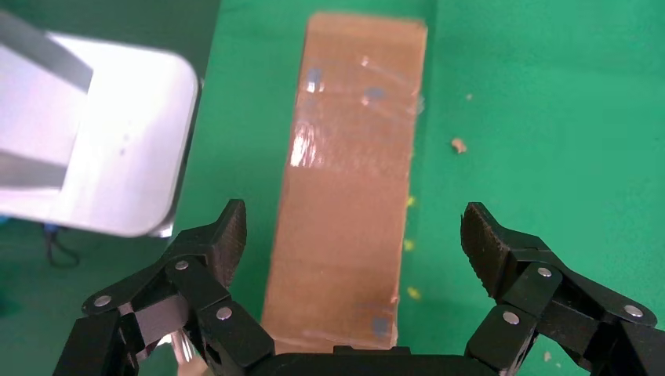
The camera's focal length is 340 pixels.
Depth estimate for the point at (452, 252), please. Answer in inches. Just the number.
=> 14.1
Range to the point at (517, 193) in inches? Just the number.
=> 14.2
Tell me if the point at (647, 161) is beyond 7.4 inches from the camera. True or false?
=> true
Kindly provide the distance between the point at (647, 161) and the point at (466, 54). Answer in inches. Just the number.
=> 8.7
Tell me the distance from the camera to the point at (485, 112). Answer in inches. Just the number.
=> 14.9
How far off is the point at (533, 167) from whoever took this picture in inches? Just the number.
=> 14.3
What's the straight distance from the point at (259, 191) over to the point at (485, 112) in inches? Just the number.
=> 10.6
